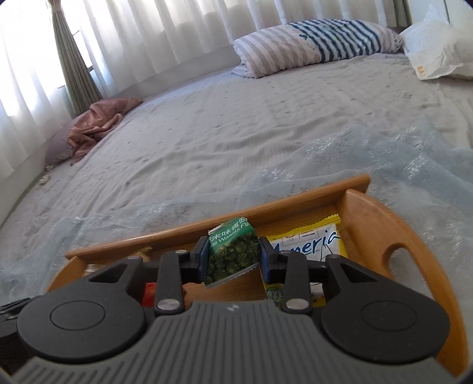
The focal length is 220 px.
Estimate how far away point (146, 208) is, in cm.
29.3
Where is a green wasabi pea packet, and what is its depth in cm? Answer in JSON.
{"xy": [233, 251], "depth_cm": 12.6}
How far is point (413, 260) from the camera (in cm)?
11.4
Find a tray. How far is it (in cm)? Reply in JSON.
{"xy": [369, 213], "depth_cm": 15.4}
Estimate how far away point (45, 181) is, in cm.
72.5
